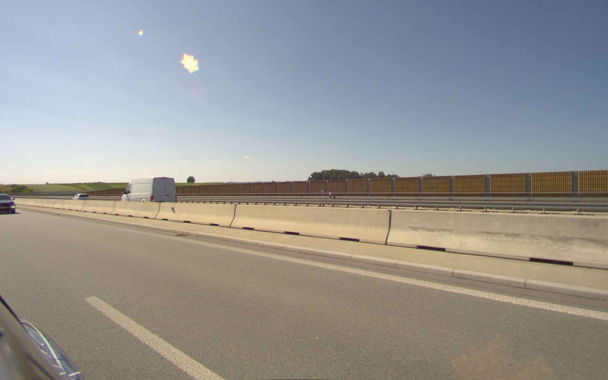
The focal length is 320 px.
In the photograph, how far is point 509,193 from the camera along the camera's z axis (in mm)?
18190

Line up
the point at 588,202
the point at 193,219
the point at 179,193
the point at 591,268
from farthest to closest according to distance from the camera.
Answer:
the point at 179,193 → the point at 588,202 → the point at 193,219 → the point at 591,268

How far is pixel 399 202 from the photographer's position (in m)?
21.0

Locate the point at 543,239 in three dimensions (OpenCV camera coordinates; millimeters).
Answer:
(4258, 851, 5506)

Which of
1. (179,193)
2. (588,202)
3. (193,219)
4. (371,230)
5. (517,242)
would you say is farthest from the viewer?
(179,193)

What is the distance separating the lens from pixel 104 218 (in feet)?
59.4

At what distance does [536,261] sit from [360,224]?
361 centimetres

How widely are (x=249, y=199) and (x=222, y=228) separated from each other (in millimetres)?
20174

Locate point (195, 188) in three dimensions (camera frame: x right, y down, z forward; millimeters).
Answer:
(-7007, -8, 21403)

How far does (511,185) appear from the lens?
18116 mm

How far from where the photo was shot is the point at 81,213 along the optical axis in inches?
888

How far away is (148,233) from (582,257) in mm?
12215

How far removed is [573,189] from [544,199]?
1.72 meters

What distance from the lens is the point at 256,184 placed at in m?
32.6

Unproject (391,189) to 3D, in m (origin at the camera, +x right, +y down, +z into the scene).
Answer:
(6.68, 0.06, 22.98)

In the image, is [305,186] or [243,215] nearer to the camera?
[243,215]

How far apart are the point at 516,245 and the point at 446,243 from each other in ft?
3.89

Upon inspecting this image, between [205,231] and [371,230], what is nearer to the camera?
[371,230]

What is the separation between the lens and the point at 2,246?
9168 mm

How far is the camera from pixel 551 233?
17.8 feet

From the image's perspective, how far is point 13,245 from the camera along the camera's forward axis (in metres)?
9.43

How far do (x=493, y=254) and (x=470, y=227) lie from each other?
2.15 ft

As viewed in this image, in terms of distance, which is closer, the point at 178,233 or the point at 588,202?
the point at 178,233
